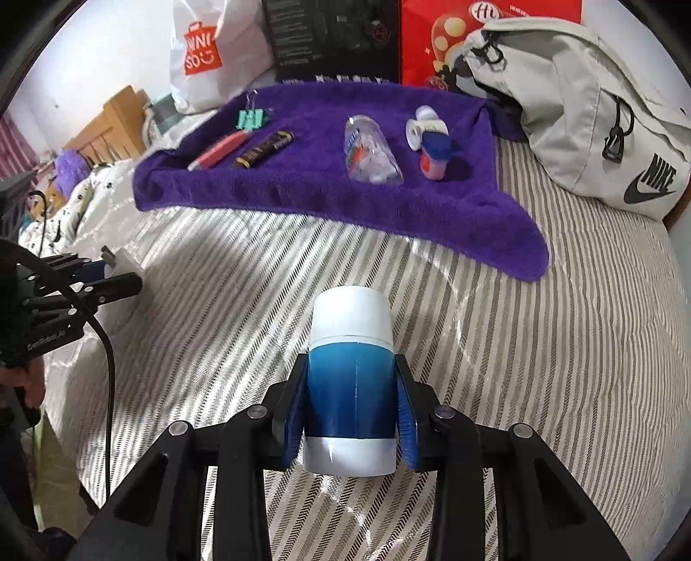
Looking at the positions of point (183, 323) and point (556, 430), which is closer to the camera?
point (556, 430)

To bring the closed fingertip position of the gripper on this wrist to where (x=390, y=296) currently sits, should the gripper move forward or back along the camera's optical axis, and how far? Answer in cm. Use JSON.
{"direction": "forward", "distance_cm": 2.7}

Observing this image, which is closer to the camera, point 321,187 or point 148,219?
point 321,187

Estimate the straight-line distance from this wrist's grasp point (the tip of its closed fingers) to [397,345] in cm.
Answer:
2.8

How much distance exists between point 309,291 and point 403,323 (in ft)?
0.20

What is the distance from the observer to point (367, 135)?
0.572 ft

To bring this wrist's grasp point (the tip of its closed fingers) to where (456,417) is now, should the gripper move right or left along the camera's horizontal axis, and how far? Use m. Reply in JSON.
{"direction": "right", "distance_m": 0.032}

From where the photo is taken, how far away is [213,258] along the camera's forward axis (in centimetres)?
18.4

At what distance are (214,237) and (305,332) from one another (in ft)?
0.39

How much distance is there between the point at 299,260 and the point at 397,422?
4.70 inches

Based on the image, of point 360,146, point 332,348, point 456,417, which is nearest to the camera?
point 456,417

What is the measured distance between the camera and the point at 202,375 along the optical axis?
0.460 ft

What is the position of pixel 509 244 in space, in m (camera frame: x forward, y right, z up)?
(0.140, 0.097, 0.030)

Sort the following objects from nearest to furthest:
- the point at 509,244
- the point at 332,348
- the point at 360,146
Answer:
the point at 332,348, the point at 509,244, the point at 360,146

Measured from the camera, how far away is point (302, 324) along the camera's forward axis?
0.499 feet

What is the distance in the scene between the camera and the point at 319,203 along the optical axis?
0.17 metres

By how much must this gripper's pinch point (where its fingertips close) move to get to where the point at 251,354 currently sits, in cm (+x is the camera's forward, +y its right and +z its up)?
(1.6, -5.9, 0.1)

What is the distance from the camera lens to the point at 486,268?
0.16 metres

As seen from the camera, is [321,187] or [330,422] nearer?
[330,422]

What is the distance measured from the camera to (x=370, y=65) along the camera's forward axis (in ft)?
0.92

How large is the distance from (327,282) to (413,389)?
9.3cm

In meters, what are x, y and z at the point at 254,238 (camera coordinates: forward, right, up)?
(0.188, -0.073, 0.042)

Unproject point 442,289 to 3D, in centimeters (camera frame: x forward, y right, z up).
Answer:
(15.5, 5.5, 0.2)

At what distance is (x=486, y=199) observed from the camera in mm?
136

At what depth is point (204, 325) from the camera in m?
0.16

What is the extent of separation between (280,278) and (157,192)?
200 mm

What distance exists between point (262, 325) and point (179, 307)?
0.07 m
